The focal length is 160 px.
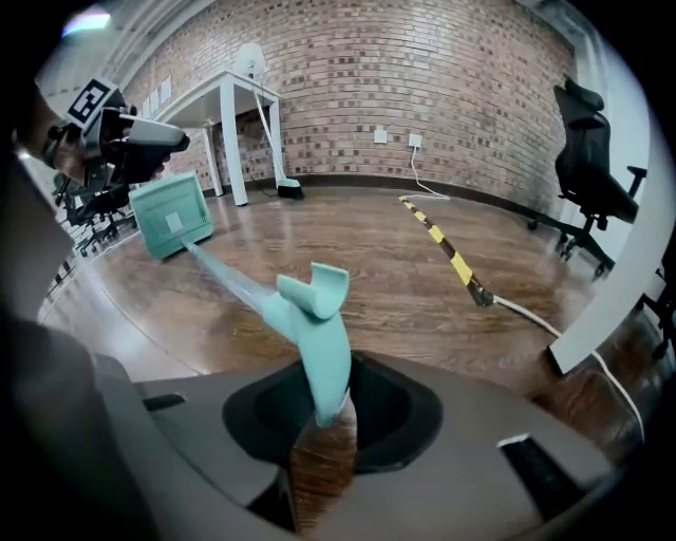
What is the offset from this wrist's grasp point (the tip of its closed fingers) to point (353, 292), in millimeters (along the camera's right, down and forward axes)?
(31, -18, 131)

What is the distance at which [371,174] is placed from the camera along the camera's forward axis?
1053 millimetres

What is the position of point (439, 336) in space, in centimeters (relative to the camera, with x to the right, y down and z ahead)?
(12.6, 8.3, 16.8)

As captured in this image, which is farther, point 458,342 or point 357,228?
point 357,228

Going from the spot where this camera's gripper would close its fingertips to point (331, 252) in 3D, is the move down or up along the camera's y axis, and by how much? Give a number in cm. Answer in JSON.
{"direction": "up", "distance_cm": 8.9}

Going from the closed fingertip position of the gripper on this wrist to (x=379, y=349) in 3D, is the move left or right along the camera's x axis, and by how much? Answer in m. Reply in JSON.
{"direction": "right", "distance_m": 0.054}

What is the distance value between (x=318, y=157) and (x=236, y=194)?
667mm

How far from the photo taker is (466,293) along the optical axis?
22.2cm

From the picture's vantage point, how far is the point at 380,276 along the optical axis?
10.48 inches

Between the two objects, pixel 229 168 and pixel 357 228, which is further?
pixel 229 168

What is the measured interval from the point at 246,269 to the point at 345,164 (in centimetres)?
110.2

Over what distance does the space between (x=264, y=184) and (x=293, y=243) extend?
1175 millimetres

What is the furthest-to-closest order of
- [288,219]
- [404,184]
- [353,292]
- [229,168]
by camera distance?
[404,184], [229,168], [288,219], [353,292]

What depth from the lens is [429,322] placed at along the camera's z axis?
0.186 m

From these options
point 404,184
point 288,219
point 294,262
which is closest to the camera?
point 294,262

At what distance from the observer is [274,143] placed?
0.925m

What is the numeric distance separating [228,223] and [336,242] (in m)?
0.467

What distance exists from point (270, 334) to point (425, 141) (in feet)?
4.465

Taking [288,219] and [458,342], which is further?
[288,219]

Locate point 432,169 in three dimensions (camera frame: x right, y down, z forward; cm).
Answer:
(69.0, -72.5, 94.4)

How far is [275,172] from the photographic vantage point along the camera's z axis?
1058 millimetres

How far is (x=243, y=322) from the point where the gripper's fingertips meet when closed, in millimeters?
144

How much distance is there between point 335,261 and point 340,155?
42.09 inches

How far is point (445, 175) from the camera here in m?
0.947

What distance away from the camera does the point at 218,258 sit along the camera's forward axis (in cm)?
32.5

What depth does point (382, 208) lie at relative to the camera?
2.022 feet

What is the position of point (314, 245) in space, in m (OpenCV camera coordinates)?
(-0.053, -0.054, 0.358)
